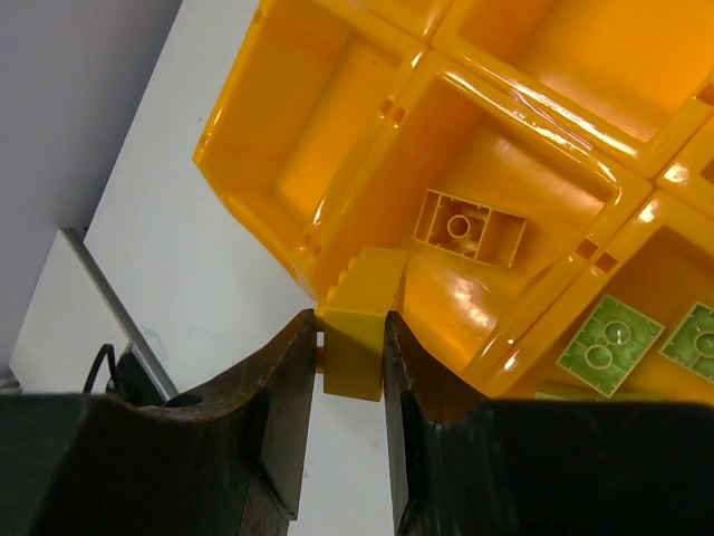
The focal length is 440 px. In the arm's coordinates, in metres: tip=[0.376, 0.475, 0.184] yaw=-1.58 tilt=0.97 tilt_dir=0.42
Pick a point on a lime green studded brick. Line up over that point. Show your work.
Lime green studded brick: at (616, 335)
Going straight down, the gripper lands at: (350, 320)
Gap right in the picture ≈ 0.075 m
Gap up in the picture ≈ -0.020 m
Picture right, in the arm's axes = (cos(yaw), sin(yaw)) = (cos(-1.58), sin(-1.58)) = (-0.009, -1.000)
Picture up, in the arm's axes = (-sin(yaw), cos(yaw)) = (1.000, -0.009)
Move = gap right × picture right + gap up × picture up = 0.075 × (-0.009, -1.000) + (-0.020) × (1.000, -0.009) = (-0.021, -0.075) m
New position = tip + move = (0.376, 0.475) + (-0.021, -0.075) = (0.355, 0.400) m
Length of the move = √((-0.021)² + (-0.075)²) = 0.078 m
Lined up before moving (within 0.02 m)? 0.078 ≥ 0.02, so no
